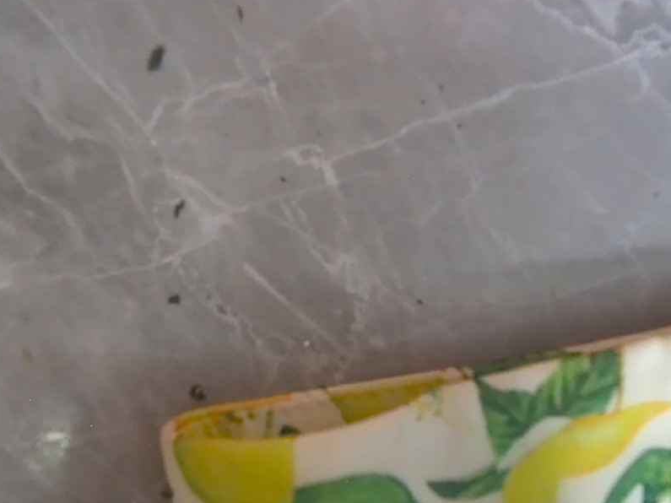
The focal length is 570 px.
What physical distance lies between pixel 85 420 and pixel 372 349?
0.050 metres

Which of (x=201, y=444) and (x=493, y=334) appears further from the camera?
(x=493, y=334)

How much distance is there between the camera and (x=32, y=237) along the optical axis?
92 millimetres

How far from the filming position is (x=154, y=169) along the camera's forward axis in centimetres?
9.4

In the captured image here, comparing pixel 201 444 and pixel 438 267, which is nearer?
pixel 201 444

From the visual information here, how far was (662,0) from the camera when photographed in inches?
3.96

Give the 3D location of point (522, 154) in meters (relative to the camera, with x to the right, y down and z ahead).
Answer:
(0.032, -0.015, 0.099)

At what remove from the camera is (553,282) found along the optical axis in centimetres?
10.0

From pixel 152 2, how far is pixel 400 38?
4.1cm

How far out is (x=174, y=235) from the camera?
9.4cm

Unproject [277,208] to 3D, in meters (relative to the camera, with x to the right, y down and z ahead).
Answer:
(-0.010, -0.006, 0.096)

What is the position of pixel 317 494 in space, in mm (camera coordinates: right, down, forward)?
(-3, 32, 78)

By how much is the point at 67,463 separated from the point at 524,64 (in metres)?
0.100

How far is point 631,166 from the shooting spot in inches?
3.97

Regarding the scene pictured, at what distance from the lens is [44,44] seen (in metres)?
0.092

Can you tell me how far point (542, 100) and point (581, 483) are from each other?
0.059 m

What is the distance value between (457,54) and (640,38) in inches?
1.23

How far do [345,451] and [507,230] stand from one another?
0.150ft

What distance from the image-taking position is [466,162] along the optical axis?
0.322 ft

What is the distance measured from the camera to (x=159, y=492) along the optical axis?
9.5 cm
